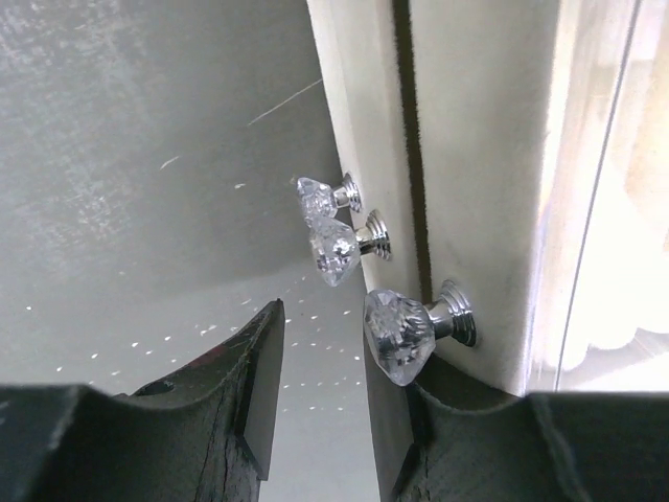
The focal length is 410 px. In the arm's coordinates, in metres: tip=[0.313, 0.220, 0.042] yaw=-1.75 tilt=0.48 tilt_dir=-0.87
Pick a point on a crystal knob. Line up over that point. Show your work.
Crystal knob: at (405, 328)
Going straight down, the gripper lands at: (304, 272)
Gap right in the picture ≈ -0.002 m
Gap up in the picture ≈ 0.037 m, after correcting for the viewing angle (in raw pixels, the point is below the landing spot)
Picture right, in the arm's axes = (cos(yaw), sin(yaw)) = (cos(-1.75), sin(-1.75)) = (-0.178, -0.984)
Picture up, in the arm's axes = (-sin(yaw), cos(yaw)) = (0.984, -0.178)
Move = gap right × picture right + gap up × picture up = -0.002 × (-0.178, -0.984) + 0.037 × (0.984, -0.178) = (0.037, -0.005) m
Goal = tip + move = (0.313, 0.220) + (0.037, -0.005) = (0.350, 0.215) m
Length of the move = √(0.037² + (-0.005)²) = 0.037 m
Lined up already (within 0.02 m)? 0.037 ≥ 0.02, so no
